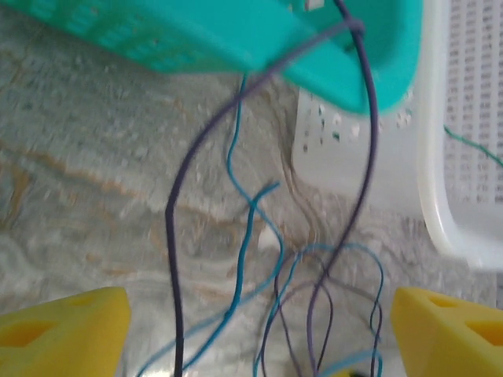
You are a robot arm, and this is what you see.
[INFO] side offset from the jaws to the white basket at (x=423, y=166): right by 55 millimetres
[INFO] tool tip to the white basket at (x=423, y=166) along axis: 29 millimetres
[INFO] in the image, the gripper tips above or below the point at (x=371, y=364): above
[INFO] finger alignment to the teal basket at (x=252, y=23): left by 2 millimetres, then up by 75 millimetres
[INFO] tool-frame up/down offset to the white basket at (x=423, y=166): up by 34 millimetres
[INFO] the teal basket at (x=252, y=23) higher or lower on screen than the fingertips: higher
